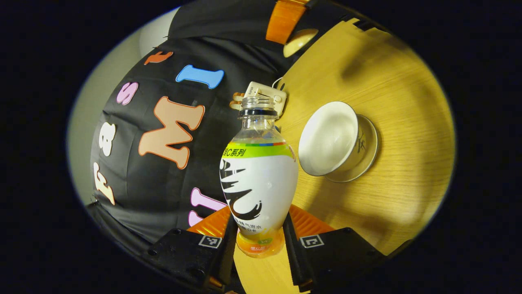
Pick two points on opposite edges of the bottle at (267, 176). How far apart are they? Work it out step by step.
Actual size ≈ 5.4 cm
Opposite edges: (220, 176), (297, 176)
Size in pixels = 297 − 220 = 77 px
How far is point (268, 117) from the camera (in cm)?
9.2
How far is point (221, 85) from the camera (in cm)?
64.0
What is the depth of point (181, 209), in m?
0.500
